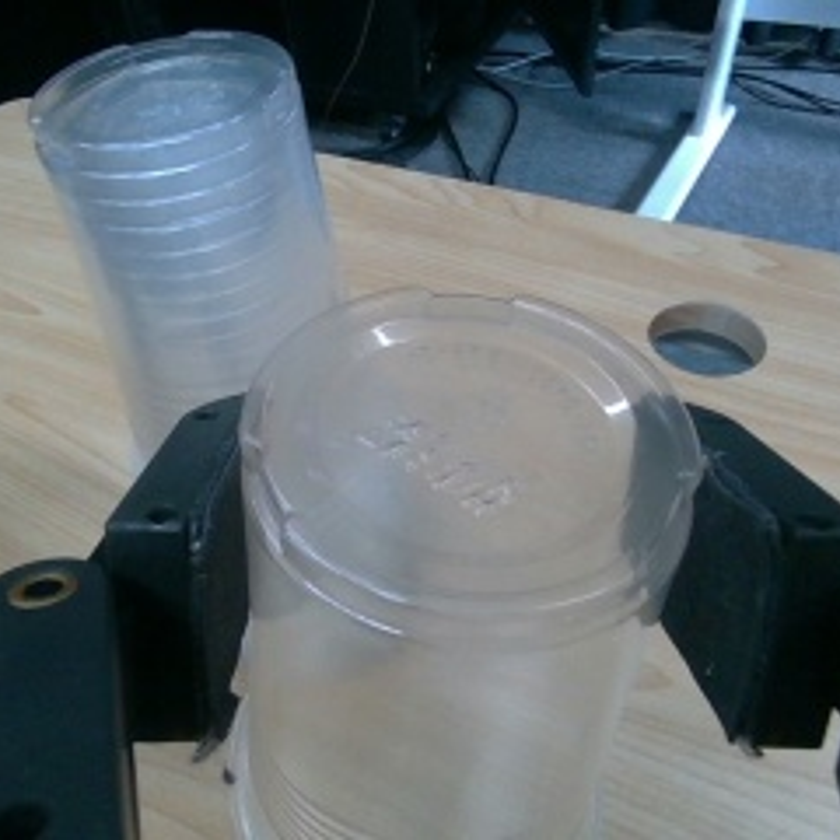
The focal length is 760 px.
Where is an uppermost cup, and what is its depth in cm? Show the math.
Pixel: (166, 103)
Edge pixels: (34, 128), (296, 80)
Apparent size = √((296 - 34)² + (128 - 80)²) = 266 px
True size ≈ 4.7 cm
Depth = focal length · true size / apparent size = 760 · 4.7 / 266 = 13.4 cm
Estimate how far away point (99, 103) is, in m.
0.137
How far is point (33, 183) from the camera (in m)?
0.505
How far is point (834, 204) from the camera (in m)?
1.403
